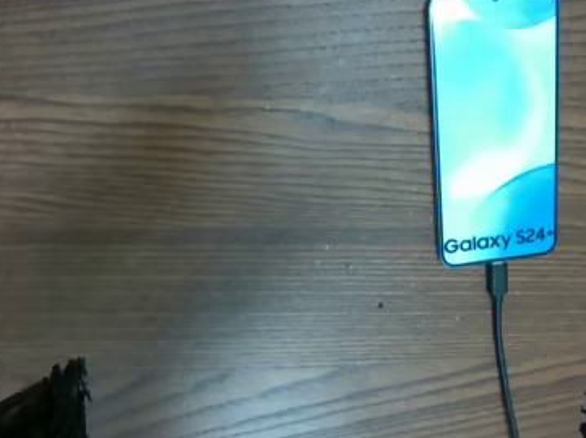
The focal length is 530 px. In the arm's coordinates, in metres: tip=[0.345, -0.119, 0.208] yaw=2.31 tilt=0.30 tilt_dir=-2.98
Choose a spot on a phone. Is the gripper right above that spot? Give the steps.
Phone: pixel (492, 23)
Where the gripper would land: (275, 201)
Gap right in the picture: about 0.119 m
Gap up in the picture: about 0.100 m
Picture right, in the arm's axes = (cos(yaw), sin(yaw)) = (cos(2.31), sin(2.31)) = (-0.674, 0.739)
Picture up, in the arm's axes = (-sin(yaw), cos(yaw)) = (-0.739, -0.674)
Move = gap right * picture right + gap up * picture up = 0.119 * (-0.674, 0.739) + 0.100 * (-0.739, -0.674) = (-0.154, 0.021) m
New position = tip + move = (0.345, -0.119) + (-0.154, 0.021) = (0.191, -0.098) m
Length of the move = sqrt((-0.154)^2 + 0.021^2) = 0.155 m
Lined up (within 0.02 m)? 0.155 >= 0.02, so no
